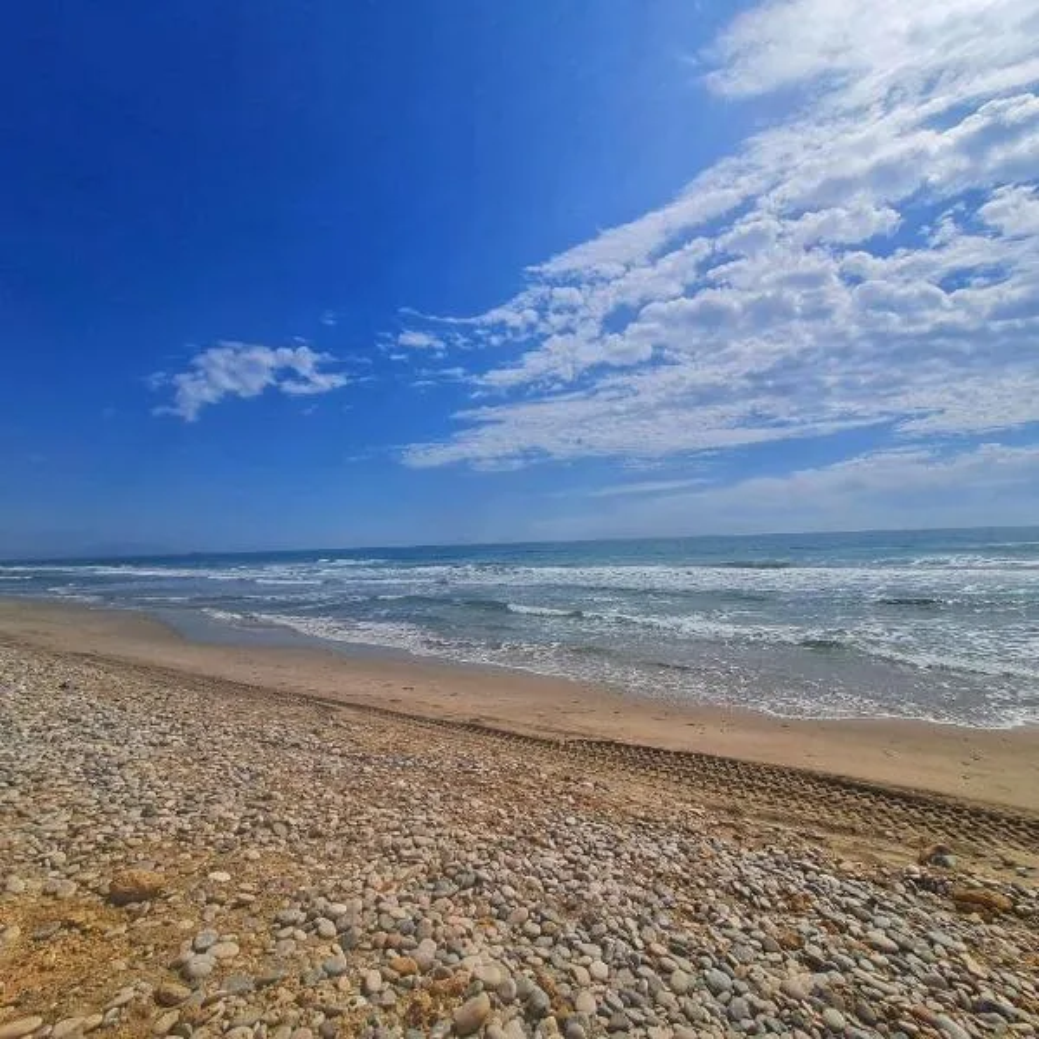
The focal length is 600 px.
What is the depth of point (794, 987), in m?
3.268
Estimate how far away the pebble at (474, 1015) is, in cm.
293.9
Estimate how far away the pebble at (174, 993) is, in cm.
297.5
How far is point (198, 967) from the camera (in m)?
3.156
